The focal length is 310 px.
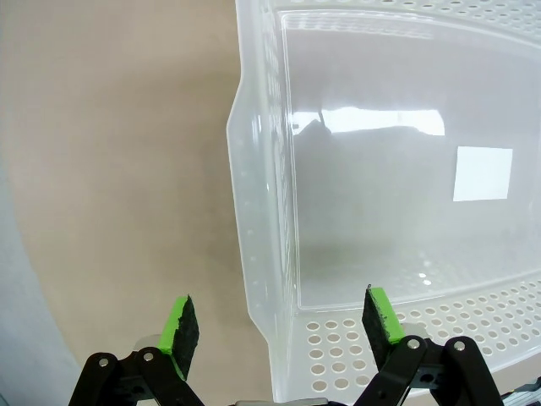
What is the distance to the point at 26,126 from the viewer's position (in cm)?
15.8

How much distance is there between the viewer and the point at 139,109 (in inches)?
6.36

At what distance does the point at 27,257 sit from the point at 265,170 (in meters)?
0.208

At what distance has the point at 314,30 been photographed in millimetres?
153

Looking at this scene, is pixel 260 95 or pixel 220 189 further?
pixel 220 189

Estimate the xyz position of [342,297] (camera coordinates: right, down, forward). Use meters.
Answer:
(0.056, 0.062, 0.207)

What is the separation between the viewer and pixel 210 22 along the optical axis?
0.149 m

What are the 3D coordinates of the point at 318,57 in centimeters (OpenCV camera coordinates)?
(3.1, -8.7, 15.8)

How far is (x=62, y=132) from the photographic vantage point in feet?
0.530

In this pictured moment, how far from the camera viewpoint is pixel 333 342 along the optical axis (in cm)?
18.1

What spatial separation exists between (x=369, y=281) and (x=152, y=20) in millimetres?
220

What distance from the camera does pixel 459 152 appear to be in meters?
0.179

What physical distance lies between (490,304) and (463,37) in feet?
0.673

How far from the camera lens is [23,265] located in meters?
0.188

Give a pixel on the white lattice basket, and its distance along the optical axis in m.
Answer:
(254, 212), 0.106 m

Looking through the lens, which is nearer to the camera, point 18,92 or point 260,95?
point 260,95

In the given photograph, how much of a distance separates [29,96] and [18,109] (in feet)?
0.045
